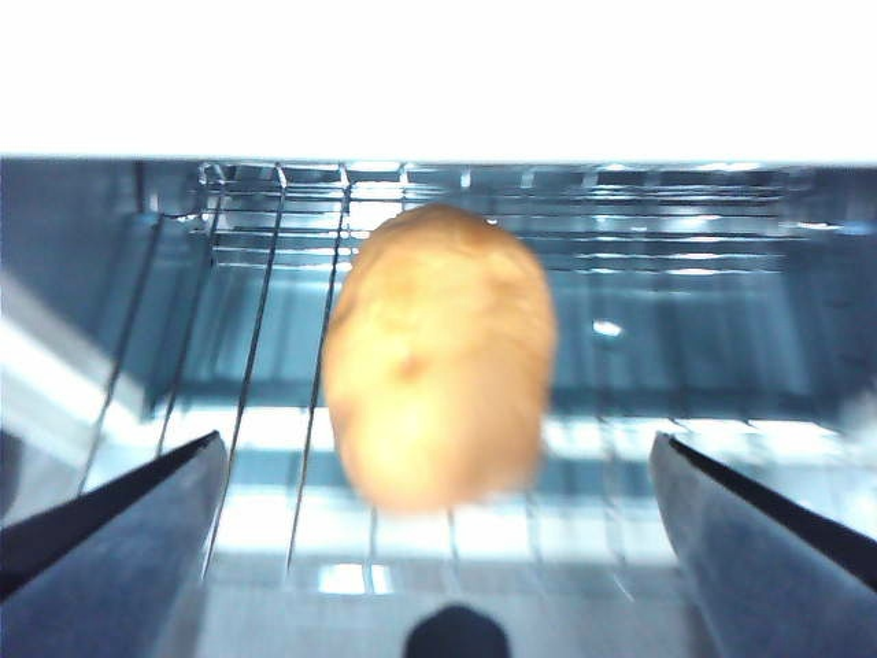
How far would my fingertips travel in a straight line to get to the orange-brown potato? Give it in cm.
3.0 centimetres
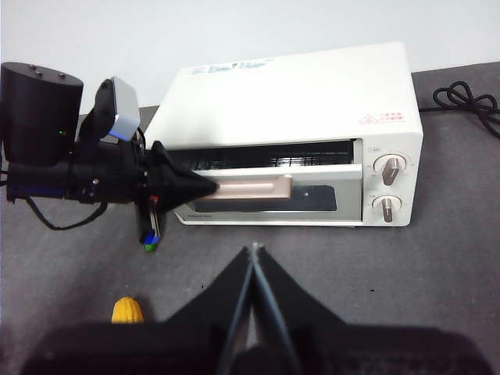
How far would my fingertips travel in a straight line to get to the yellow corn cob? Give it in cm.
43.4 centimetres
